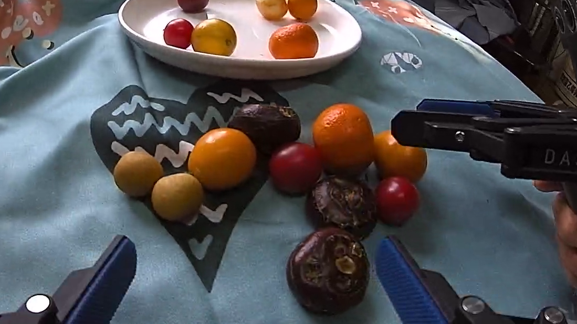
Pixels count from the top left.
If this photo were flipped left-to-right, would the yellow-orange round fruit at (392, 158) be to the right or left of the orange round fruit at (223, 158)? left
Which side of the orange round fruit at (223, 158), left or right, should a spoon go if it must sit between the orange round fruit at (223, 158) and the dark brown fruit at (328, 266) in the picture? right
